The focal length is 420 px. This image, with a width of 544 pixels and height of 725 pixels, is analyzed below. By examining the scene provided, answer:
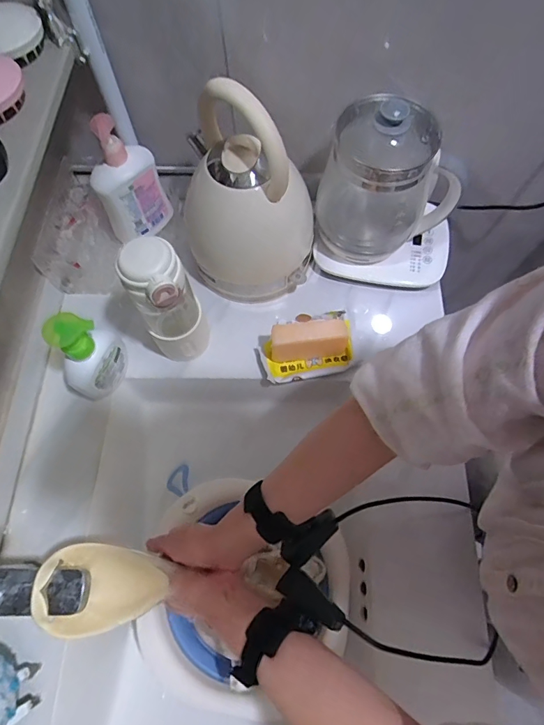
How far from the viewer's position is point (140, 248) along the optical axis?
456mm

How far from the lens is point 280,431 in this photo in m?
0.688

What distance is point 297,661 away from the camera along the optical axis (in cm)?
37.4

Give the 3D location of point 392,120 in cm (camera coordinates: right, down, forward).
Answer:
(13.9, -28.0, 49.2)

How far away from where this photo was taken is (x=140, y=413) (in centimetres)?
64.1

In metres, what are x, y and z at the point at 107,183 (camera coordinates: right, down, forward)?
(-0.223, -0.242, 0.574)

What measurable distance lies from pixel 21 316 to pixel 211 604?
0.449 metres

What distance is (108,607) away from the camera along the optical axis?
17.25 inches

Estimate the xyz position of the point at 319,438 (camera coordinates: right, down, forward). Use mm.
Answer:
(47, 76, 420)

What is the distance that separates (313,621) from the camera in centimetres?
41.8

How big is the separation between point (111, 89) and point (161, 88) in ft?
0.368

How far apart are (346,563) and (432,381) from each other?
1.085 feet

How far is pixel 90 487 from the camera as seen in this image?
1.963 ft

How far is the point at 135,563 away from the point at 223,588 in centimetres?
9.8

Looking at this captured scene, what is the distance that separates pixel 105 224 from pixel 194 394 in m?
0.308

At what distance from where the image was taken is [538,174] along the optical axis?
2.289ft

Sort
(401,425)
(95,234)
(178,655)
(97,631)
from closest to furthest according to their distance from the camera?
1. (401,425)
2. (97,631)
3. (178,655)
4. (95,234)

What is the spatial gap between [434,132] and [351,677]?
0.588 m

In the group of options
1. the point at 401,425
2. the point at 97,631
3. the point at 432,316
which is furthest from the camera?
the point at 432,316

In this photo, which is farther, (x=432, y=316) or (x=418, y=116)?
(x=432, y=316)

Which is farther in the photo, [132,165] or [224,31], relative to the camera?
[132,165]

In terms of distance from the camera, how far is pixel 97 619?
42.8 cm

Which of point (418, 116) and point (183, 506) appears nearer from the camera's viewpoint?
point (418, 116)
